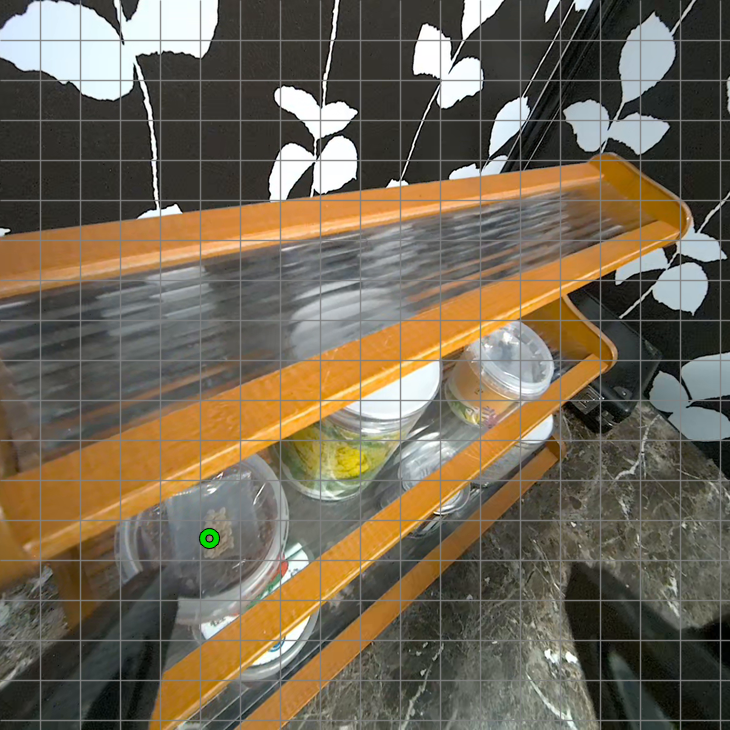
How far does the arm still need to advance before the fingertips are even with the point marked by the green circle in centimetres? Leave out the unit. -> 6.3
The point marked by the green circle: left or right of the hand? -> left
